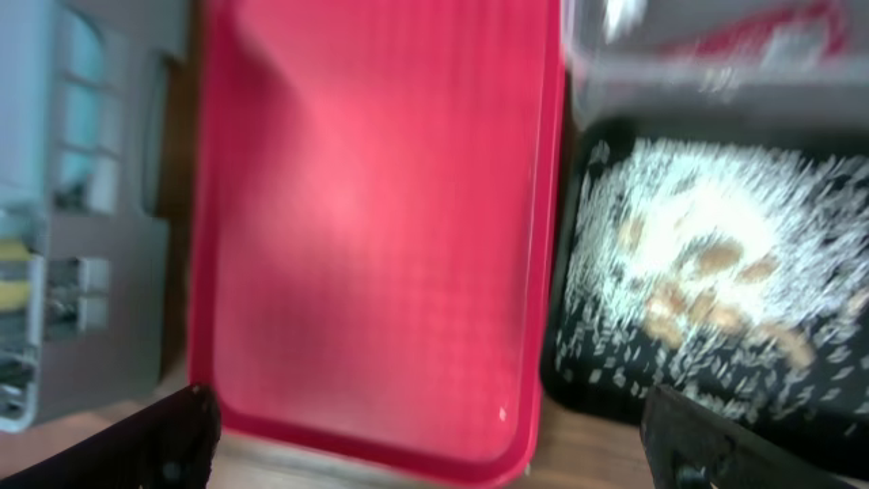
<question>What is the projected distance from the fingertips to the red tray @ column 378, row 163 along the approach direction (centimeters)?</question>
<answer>27</answer>
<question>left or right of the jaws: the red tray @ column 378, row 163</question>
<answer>left</answer>
